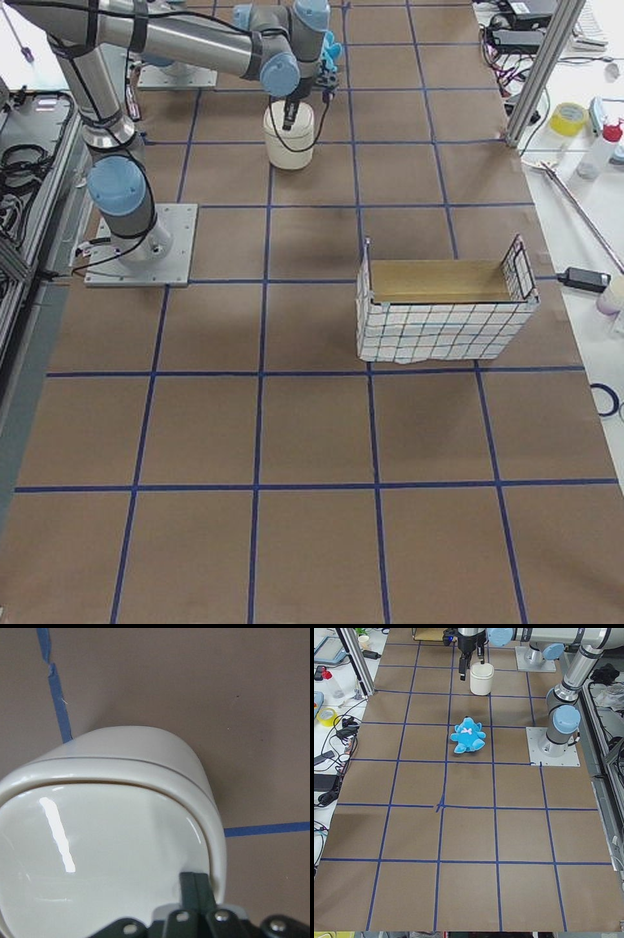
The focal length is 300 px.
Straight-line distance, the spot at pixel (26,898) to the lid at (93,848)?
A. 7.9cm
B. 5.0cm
B
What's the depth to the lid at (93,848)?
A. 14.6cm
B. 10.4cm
A
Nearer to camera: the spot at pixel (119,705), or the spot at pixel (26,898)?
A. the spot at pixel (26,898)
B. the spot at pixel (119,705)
A
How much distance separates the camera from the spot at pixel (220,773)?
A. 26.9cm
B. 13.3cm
A
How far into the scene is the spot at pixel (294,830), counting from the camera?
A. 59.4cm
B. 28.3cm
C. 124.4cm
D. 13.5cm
B
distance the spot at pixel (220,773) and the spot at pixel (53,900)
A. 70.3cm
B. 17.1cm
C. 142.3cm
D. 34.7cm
B
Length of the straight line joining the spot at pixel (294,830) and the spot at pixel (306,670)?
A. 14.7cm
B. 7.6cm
A
